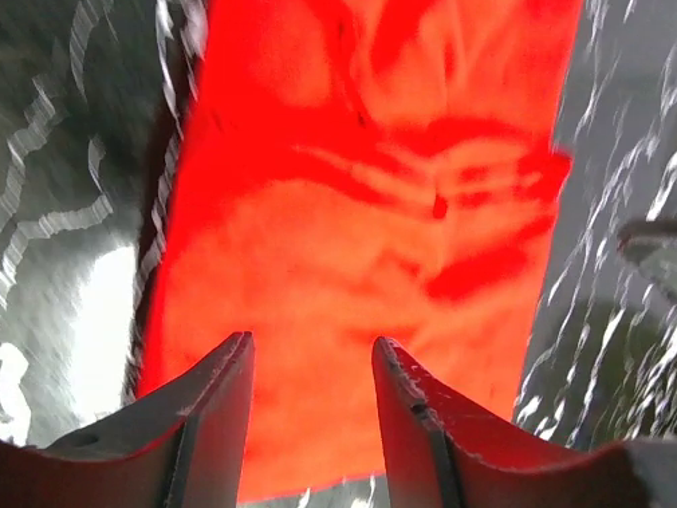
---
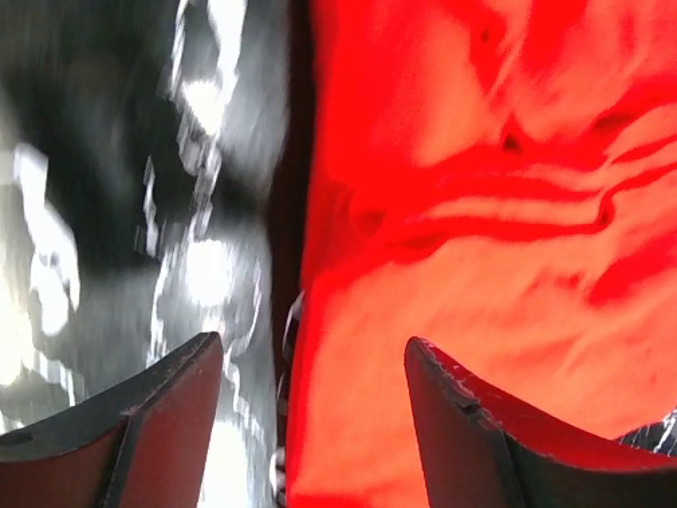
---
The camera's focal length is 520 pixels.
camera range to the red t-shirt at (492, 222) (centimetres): 19.5
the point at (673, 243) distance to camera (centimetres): 26.3
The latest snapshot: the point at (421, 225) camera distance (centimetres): 18.1
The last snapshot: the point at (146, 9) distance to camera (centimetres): 14.1
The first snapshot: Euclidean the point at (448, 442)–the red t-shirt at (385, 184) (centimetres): 18.6
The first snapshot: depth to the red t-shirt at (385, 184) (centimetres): 25.0
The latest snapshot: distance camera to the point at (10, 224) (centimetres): 14.4
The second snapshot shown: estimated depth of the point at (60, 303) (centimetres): 15.8
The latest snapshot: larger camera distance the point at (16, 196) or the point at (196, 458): point at (16, 196)
